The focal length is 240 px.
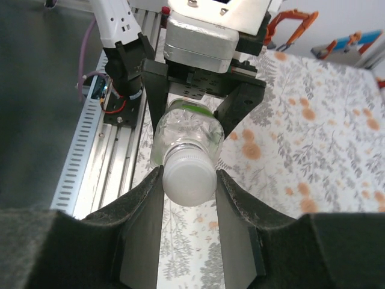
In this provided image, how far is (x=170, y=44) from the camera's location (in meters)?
0.138

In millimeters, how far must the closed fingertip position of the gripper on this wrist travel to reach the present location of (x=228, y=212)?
56

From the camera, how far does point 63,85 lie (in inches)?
21.17

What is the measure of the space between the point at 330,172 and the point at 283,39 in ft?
1.531

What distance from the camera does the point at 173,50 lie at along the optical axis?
14.0 cm

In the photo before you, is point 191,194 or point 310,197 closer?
point 191,194

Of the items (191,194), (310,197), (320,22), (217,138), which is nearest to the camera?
(191,194)

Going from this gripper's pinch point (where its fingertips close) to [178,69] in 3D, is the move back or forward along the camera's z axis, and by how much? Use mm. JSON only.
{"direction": "forward", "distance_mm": 70}

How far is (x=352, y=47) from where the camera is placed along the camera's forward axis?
79.2cm

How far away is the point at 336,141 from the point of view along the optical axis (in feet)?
2.013

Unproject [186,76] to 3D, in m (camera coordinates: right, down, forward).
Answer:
(-0.007, -0.064, 0.227)

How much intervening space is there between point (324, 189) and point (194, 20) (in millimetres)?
534

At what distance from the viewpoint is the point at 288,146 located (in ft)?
1.896

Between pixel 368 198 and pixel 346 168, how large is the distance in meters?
0.081

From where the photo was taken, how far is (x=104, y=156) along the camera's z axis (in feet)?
1.570

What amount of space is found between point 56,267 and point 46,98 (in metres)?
0.577

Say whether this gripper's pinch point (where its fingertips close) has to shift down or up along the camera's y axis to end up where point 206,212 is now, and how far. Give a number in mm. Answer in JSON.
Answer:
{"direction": "down", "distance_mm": 117}

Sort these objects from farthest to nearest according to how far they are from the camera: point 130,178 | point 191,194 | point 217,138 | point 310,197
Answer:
point 310,197 → point 130,178 → point 217,138 → point 191,194

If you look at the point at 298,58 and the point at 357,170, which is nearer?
the point at 357,170

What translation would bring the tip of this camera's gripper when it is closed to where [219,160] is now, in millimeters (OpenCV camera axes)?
(60, 18, 374)

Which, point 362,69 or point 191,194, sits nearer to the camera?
point 191,194

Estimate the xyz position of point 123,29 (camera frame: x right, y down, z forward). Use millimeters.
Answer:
(-123, -198, 408)

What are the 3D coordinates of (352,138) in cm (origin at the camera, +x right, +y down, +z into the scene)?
(42.6, -1.5, 63.0)

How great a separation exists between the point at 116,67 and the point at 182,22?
34.1cm

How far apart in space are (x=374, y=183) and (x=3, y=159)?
0.815 m

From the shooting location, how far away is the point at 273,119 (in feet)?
1.994

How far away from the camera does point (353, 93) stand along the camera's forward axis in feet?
2.353
